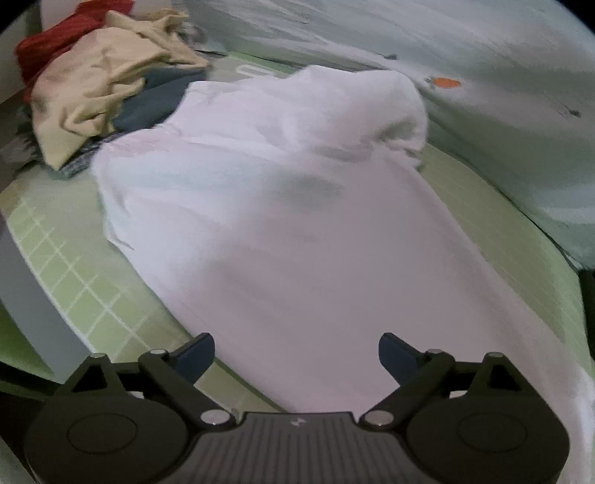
I'd like the distance from the camera to the spot at pixel x=418, y=100.
=> about 40.2cm
I'd like the distance from the camera to the green gridded mat at x=82, y=290.
=> about 21.5cm
I'd like the distance from the camera to the white garment at x=298, y=231.
=> about 30.6cm
I'd like the distance from the camera to the pale carrot-print quilt at x=483, y=93.
=> about 37.3cm
